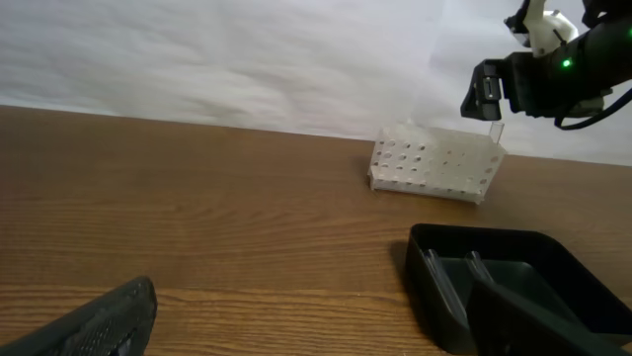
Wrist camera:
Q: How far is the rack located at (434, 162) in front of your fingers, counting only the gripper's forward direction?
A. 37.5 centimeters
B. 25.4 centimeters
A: A
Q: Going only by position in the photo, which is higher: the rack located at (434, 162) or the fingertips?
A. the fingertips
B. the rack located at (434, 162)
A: B
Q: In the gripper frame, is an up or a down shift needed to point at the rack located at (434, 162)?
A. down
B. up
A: A
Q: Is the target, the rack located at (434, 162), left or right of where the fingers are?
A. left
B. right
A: B
